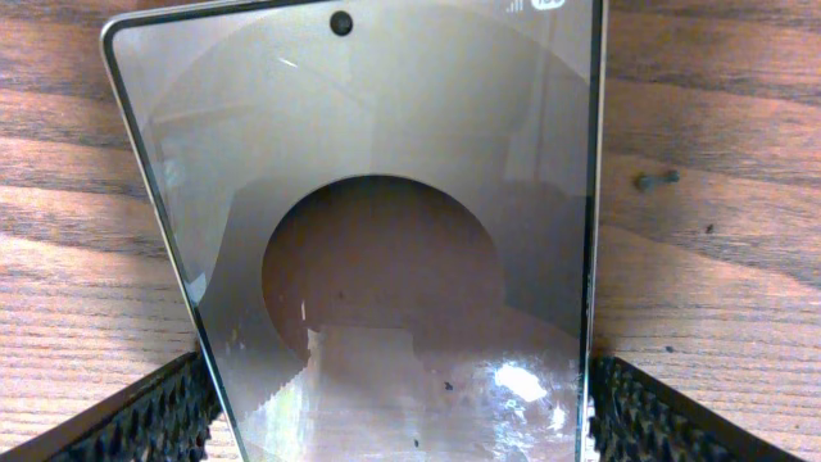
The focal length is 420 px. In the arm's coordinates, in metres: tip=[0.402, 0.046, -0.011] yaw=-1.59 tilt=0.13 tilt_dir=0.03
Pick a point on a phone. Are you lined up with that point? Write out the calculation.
Phone: pixel (366, 132)
Spot straight below the gripper: (409, 374)
Error right in the picture ~ -0.009 m
Error up in the picture ~ 0.055 m
Picture right, in the arm's axes = (cos(yaw), sin(yaw)) = (cos(-1.59), sin(-1.59)) = (-0.019, -1.000)
Picture up, in the arm's axes = (-sin(yaw), cos(yaw)) = (1.000, -0.019)
Move = error right * picture right + error up * picture up = -0.009 * (-0.019, -1.000) + 0.055 * (1.000, -0.019) = (0.055, 0.008) m
New position = tip + move = (0.402, 0.046) + (0.055, 0.008) = (0.457, 0.054) m
Distance to move = sqrt(0.055**2 + 0.008**2) = 0.056 m
Lined up (within 0.02 m)? 0.056 >= 0.02, so no
